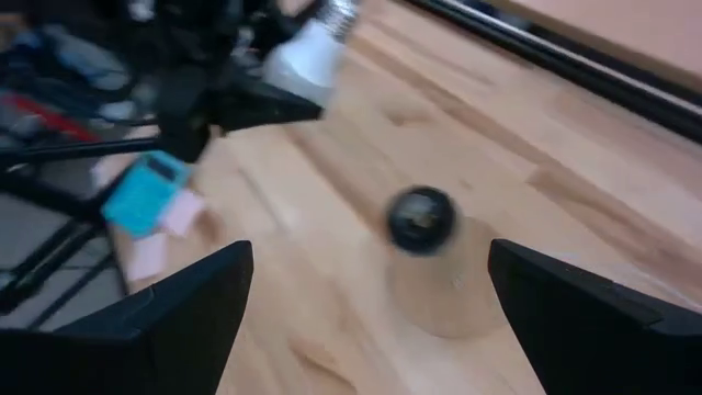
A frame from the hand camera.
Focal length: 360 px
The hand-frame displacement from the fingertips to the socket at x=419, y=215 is 4cm to the right, 5cm down and 14cm forward.
